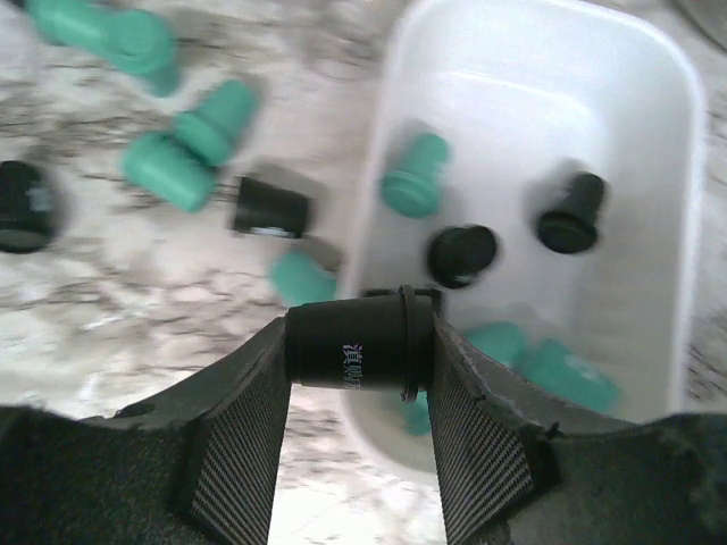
Estimate the distance from the camera to point (x=317, y=315). Roughly is fine. Tell me briefly. -> Close to 13 cm.
How much distance separates the camera from point (x=423, y=527)? Roughly is fine. Tell me briefly. -> It's roughly 25 cm from the lens.
Please compute the straight-line distance between point (x=546, y=64) and point (x=217, y=94). Roughly is fine. Tell me briefly. -> Approximately 19 cm.
